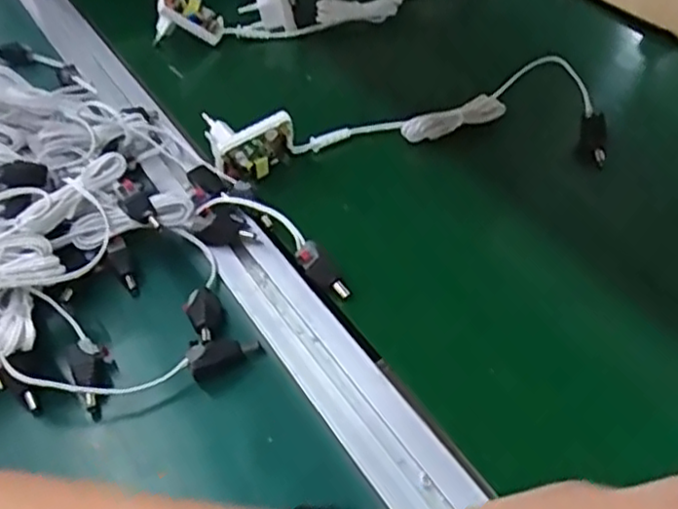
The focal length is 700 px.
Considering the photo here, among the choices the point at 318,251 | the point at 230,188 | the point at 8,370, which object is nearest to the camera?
the point at 8,370

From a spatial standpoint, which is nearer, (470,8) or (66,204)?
(66,204)

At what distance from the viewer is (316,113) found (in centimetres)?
66.2

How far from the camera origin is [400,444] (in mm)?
352

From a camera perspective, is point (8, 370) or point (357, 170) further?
point (357, 170)

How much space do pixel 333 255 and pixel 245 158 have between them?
0.108 meters

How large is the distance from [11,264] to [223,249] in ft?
0.406

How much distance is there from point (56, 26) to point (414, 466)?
0.628 m

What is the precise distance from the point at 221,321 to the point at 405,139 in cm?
20.3

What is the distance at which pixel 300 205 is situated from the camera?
466 mm

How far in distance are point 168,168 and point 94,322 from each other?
136 mm

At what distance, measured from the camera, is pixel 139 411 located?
0.387 metres

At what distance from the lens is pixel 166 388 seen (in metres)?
0.381

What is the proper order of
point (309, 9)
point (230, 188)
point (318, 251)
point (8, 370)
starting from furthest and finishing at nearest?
point (309, 9) > point (230, 188) > point (318, 251) > point (8, 370)

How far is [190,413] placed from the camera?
1.303ft

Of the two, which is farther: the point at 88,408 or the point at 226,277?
the point at 226,277

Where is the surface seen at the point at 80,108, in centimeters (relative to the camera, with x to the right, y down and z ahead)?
(-18.5, -10.4, 50.2)

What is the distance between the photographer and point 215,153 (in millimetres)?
478

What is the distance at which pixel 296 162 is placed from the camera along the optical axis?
0.520m

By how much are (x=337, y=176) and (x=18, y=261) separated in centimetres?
21.6

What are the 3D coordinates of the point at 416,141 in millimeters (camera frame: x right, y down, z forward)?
(57, -83, 516)

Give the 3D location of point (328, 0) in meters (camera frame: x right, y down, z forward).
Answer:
(-0.009, -0.230, 0.637)

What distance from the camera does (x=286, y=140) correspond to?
19.84 inches
